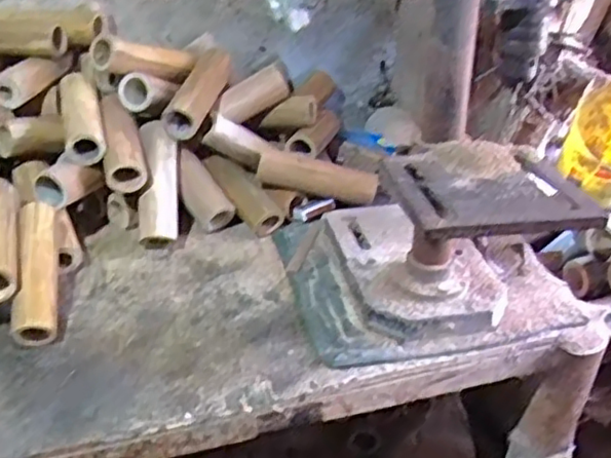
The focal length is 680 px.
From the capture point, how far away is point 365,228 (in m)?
0.96

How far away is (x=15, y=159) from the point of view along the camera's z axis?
1.00 m

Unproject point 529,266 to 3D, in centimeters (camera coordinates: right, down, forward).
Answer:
(29.4, 4.9, 89.8)

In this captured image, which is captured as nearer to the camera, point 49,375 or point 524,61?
point 524,61

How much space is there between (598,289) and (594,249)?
0.06 m

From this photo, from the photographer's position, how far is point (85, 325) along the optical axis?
32.35 inches

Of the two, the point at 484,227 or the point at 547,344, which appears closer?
the point at 484,227

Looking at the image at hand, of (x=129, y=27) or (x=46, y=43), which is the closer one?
(x=46, y=43)

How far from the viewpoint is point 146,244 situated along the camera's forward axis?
961 mm

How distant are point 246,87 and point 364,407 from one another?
54.0 cm

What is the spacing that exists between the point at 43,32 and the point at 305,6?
511mm

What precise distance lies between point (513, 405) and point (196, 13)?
840 mm

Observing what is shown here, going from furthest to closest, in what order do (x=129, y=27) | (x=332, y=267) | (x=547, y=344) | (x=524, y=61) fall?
1. (x=129, y=27)
2. (x=332, y=267)
3. (x=547, y=344)
4. (x=524, y=61)

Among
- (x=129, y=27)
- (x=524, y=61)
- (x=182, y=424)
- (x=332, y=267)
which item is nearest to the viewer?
(x=524, y=61)

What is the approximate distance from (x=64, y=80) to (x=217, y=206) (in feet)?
0.98

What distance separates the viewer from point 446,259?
822 millimetres

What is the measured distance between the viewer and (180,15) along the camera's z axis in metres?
1.17

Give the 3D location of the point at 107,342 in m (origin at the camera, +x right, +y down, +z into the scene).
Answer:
(-0.233, 0.133, 0.796)

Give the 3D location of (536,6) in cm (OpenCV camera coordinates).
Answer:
(17.9, -17.2, 53.1)

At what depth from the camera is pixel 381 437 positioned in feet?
3.53

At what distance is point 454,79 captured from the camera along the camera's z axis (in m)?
0.71

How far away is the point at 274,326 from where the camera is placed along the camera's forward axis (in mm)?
830

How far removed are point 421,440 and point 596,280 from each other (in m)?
0.35
